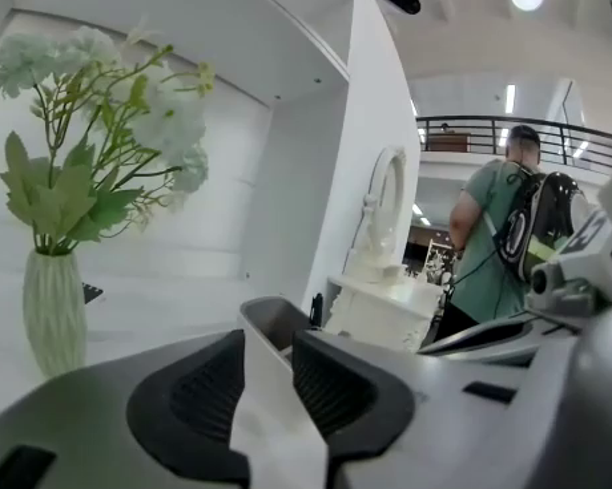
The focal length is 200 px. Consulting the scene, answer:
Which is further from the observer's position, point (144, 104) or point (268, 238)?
point (268, 238)

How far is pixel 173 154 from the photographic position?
0.111m

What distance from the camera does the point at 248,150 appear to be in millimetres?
483

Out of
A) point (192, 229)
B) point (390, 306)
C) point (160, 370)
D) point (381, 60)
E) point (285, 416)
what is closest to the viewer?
point (160, 370)

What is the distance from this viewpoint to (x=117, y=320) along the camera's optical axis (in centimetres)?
18.4

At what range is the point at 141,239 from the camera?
329 mm

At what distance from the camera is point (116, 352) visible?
0.151m

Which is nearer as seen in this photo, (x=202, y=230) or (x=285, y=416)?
(x=285, y=416)

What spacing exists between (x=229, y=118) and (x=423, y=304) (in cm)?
97.7

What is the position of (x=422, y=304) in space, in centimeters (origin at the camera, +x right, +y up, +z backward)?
(49.6, -25.5, -80.8)

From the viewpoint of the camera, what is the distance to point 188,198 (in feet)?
1.292

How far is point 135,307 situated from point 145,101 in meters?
0.292

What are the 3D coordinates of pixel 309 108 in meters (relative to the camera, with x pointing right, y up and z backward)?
(0.018, 0.316, -0.414)

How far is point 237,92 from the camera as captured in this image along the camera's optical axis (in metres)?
0.413

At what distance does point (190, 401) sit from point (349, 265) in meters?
1.008

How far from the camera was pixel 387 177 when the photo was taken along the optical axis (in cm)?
123.8

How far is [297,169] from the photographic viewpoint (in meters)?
0.426

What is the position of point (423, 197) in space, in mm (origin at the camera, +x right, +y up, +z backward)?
(2764, 1053, -4426)

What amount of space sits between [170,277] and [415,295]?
1.038m

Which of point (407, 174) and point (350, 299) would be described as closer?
point (350, 299)

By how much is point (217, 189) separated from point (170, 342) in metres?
0.356

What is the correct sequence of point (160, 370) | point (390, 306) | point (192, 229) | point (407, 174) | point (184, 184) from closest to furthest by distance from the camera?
point (160, 370) → point (184, 184) → point (192, 229) → point (390, 306) → point (407, 174)

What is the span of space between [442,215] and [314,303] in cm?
553.5
